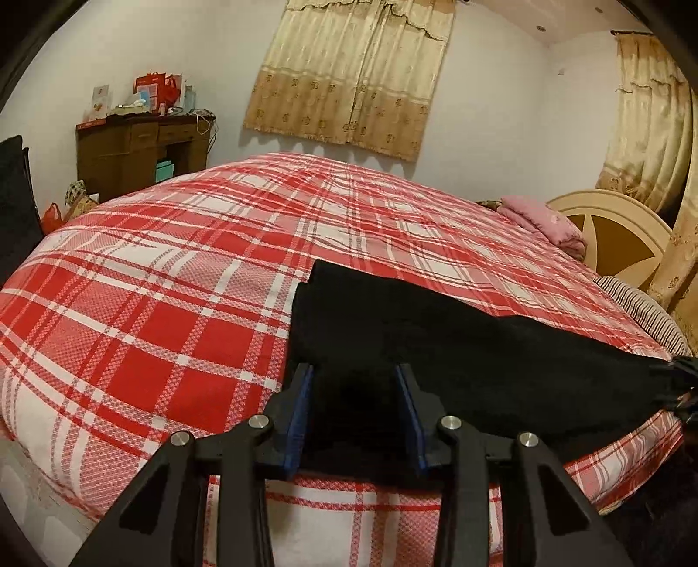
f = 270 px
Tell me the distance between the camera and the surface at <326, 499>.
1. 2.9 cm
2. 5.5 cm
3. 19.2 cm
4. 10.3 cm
4.
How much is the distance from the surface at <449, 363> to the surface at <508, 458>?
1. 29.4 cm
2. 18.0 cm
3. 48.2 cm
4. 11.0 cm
4.
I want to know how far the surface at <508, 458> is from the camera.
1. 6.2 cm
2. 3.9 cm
1.
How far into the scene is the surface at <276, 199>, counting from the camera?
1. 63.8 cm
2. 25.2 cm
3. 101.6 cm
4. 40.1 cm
4.
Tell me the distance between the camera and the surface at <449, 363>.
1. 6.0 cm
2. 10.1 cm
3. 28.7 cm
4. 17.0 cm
4.
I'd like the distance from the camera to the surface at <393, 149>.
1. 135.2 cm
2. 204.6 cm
2.
